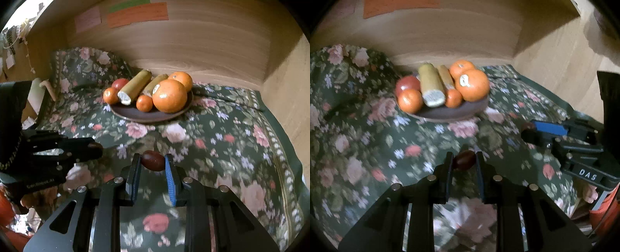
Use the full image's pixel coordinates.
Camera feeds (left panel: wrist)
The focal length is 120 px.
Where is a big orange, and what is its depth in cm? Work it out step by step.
Pixel: (169, 95)
Edges: (157, 88), (184, 105)
Apparent size = sqrt((184 - 157)^2 + (105 - 88)^2) = 32 px
Physical size: about 5.7 cm
Distance from the camera = focal length * physical size / apparent size = 120 * 5.7 / 32 = 21.4 cm
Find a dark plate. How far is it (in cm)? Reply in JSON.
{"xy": [135, 114], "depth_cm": 23.6}
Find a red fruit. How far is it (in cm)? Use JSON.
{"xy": [119, 83], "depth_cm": 24.8}
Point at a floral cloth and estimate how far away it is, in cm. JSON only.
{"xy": [222, 135], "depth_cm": 18.8}
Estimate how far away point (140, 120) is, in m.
0.20
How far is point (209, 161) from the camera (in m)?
0.15
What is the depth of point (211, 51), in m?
0.25
